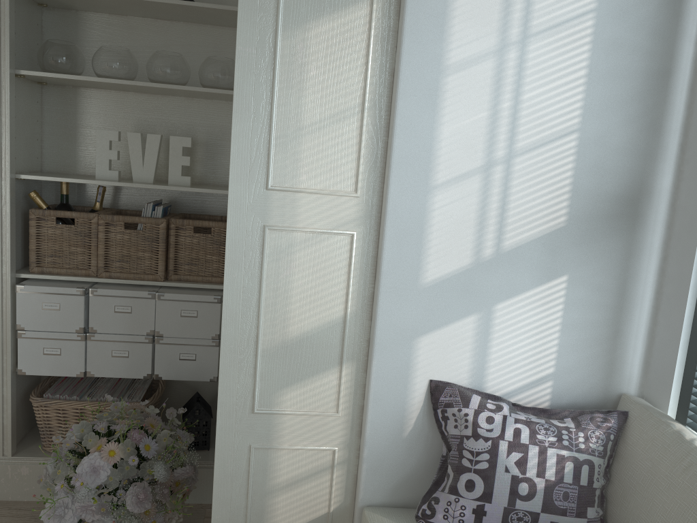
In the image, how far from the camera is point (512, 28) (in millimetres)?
1517

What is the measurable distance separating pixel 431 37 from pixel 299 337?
0.84 metres

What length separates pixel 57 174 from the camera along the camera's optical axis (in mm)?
2649

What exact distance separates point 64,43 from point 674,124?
224 centimetres

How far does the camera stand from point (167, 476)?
209 centimetres

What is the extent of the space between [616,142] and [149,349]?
6.34ft

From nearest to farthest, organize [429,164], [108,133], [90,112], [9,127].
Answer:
[429,164] < [9,127] < [108,133] < [90,112]

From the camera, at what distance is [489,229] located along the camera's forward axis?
1.60m

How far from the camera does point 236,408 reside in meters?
1.64

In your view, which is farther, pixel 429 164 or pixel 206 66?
pixel 206 66

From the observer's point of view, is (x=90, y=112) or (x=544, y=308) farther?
(x=90, y=112)

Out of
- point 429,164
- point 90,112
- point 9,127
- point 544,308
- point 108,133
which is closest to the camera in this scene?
point 429,164

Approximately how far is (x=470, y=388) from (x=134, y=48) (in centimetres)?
212

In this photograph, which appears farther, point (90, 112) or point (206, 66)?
point (90, 112)

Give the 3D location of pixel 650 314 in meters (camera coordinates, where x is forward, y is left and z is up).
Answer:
(1.69, -0.84, -0.15)

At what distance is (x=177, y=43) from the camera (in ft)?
8.94

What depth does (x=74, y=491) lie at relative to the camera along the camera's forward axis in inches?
77.7

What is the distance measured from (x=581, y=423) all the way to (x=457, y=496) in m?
0.38

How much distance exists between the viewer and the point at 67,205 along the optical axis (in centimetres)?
267

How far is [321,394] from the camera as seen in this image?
5.45 feet

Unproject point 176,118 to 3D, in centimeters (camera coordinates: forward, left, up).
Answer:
(278, 79, 66)

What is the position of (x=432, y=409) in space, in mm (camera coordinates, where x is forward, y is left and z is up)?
(1639, -228, -402)

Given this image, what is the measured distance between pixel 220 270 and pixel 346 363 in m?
1.15
